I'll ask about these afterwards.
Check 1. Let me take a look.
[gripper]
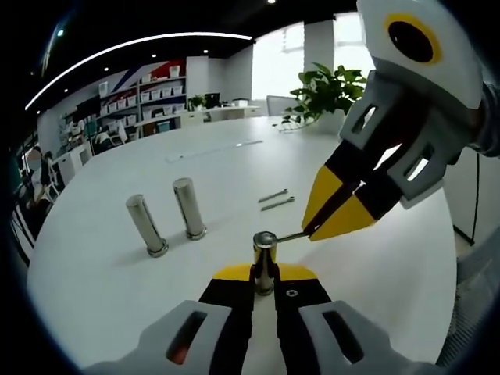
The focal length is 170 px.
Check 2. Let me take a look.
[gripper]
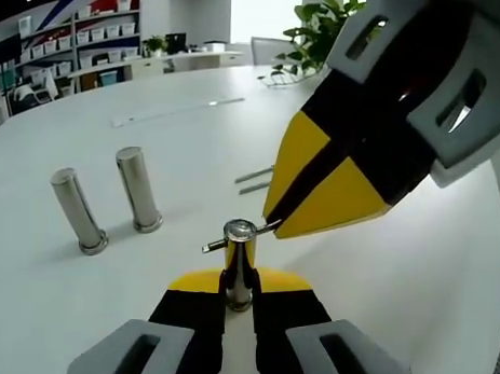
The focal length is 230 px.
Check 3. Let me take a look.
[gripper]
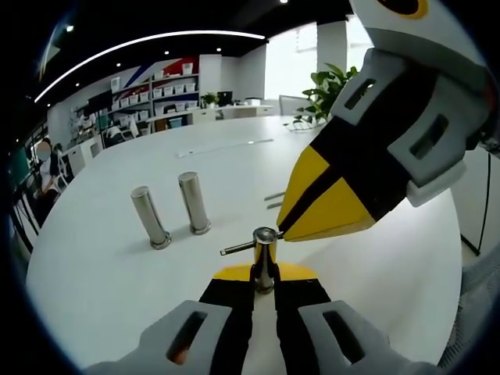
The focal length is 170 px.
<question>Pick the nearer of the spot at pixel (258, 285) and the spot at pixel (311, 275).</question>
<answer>The spot at pixel (311, 275).</answer>
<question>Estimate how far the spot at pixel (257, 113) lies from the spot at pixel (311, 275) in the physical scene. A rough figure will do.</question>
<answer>Approximately 3335 millimetres.</answer>
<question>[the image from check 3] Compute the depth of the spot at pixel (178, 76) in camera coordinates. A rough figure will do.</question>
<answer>Approximately 3586 millimetres.</answer>
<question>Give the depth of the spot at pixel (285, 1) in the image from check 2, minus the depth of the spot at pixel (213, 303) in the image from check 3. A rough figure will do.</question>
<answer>2458 millimetres.</answer>
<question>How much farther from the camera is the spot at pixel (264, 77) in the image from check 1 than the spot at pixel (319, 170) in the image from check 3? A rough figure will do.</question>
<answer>3295 millimetres.</answer>
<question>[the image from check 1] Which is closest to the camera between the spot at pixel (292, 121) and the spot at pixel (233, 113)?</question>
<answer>The spot at pixel (292, 121).</answer>
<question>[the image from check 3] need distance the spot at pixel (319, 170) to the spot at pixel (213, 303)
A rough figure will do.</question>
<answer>Approximately 81 millimetres.</answer>
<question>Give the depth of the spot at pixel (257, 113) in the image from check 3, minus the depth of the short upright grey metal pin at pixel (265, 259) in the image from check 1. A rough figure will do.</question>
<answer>2922 millimetres.</answer>
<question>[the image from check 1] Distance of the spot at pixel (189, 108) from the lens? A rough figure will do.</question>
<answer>Approximately 2968 millimetres.</answer>
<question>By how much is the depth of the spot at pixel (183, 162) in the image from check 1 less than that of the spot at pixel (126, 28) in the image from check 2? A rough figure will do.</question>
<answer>3114 millimetres.</answer>
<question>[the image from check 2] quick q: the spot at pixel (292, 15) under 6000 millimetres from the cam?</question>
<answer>Yes.</answer>
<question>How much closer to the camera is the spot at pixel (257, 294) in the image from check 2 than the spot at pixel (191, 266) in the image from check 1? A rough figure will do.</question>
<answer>53 millimetres.</answer>
